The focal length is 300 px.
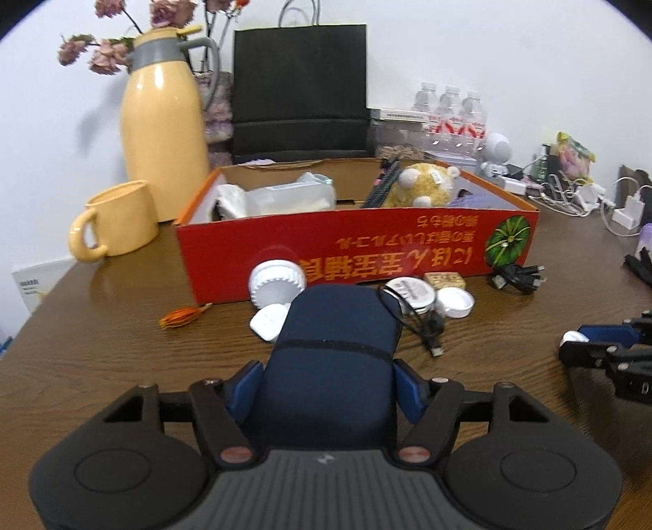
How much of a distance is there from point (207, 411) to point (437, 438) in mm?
64

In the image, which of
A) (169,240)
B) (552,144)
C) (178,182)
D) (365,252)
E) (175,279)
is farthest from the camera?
(552,144)

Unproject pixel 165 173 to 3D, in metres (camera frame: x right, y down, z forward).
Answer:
(-0.231, -0.174, 0.366)

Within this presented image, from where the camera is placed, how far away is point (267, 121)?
19.46 inches

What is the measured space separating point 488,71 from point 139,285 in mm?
856

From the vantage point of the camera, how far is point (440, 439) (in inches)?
2.58

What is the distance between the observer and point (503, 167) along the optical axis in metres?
0.64

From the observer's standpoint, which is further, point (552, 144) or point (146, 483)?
point (552, 144)

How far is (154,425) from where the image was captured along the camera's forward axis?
0.226 feet

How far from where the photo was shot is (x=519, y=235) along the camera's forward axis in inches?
9.74

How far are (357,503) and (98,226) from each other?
0.40 meters

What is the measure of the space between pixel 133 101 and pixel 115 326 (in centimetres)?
32.6

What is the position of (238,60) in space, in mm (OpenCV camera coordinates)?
(-162, -431, 416)

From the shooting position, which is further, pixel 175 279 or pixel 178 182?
pixel 178 182

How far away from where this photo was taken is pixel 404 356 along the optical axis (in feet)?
0.62

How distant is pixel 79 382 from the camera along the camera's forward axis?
16.1 cm

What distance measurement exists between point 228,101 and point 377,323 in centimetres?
53.9

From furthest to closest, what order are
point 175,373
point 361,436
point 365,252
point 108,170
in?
point 108,170 → point 365,252 → point 175,373 → point 361,436

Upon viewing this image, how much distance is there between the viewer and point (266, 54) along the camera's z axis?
41.7 cm

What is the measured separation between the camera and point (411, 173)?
0.882 feet

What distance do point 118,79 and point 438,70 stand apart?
2.498ft

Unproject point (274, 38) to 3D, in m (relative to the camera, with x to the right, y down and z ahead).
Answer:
(-0.095, -0.470, 0.402)

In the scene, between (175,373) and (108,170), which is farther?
(108,170)
